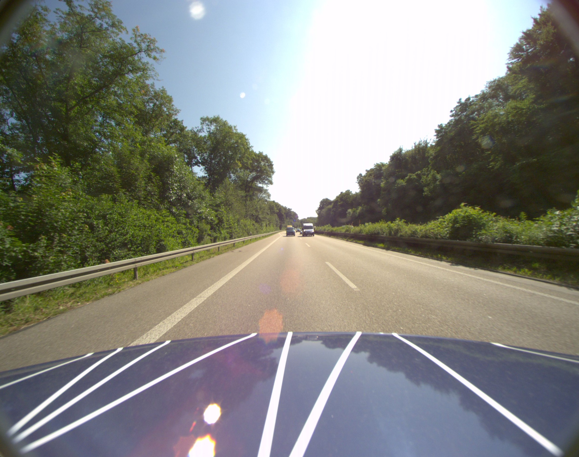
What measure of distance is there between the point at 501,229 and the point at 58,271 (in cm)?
1394

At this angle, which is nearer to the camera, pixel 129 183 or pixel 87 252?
pixel 87 252

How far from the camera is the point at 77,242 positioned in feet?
21.5

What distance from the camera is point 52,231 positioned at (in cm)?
622

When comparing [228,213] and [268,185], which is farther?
[268,185]

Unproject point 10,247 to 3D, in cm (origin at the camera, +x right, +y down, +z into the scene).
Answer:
(-716, 42, 520)

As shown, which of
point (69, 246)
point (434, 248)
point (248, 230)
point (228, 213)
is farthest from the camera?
point (248, 230)

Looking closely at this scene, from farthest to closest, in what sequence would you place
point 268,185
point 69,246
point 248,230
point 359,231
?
point 268,185 > point 248,230 > point 359,231 > point 69,246

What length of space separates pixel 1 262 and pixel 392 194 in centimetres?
4473

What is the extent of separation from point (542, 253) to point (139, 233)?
48.1 ft

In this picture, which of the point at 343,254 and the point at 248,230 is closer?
the point at 343,254

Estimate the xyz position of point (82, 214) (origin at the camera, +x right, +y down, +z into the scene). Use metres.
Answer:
(-7.61, -0.61, 7.42)

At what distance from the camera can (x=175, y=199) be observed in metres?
13.6

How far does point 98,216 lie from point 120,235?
3.51 feet

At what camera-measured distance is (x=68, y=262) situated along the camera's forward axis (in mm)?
6571

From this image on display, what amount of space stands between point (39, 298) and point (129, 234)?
5.25 metres

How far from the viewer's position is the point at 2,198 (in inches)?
240

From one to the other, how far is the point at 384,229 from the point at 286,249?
793cm

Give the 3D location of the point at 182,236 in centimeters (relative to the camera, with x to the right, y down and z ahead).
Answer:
(-698, 35, 1314)

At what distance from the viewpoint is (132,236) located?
8.99 metres

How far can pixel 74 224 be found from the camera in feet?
23.8

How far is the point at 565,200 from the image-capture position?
17.6 m

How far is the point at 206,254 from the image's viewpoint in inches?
567
